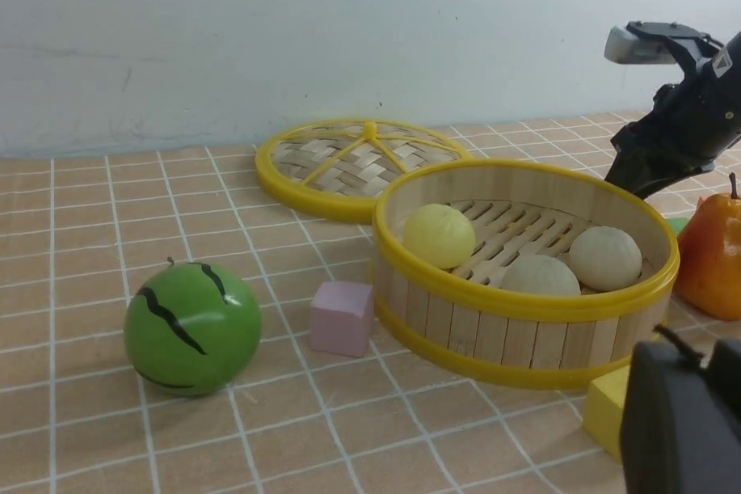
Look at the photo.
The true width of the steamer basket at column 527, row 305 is 0.194 m.
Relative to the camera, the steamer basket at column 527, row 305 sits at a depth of 0.440 m.
